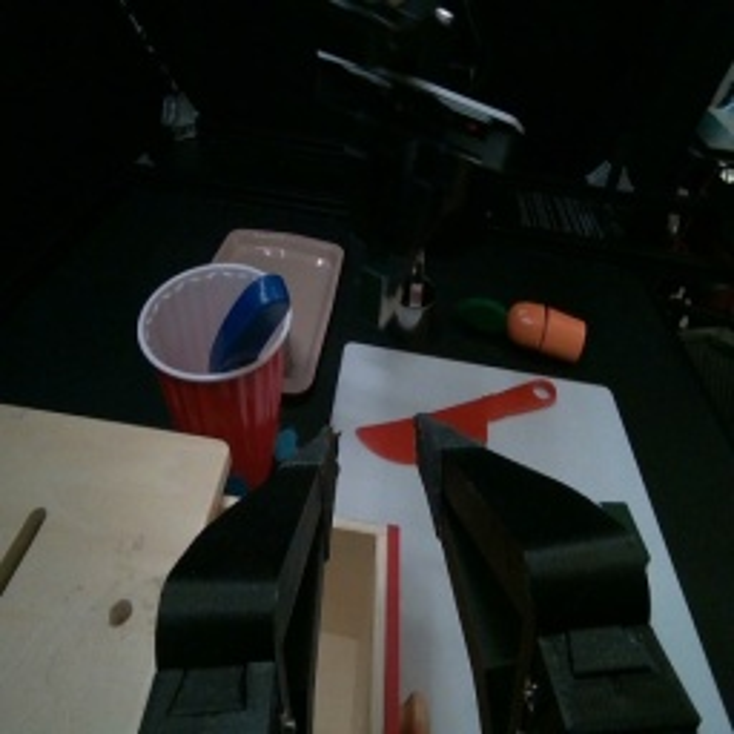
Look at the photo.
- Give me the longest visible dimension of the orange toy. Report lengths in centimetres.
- 7cm
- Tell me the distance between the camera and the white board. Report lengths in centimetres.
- 35cm
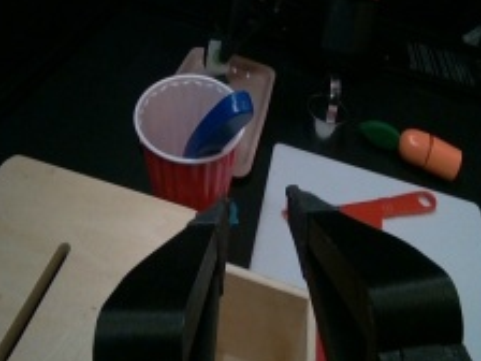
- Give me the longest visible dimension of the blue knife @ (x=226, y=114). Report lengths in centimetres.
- 6cm
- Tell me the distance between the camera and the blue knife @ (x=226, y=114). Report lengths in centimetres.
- 21cm
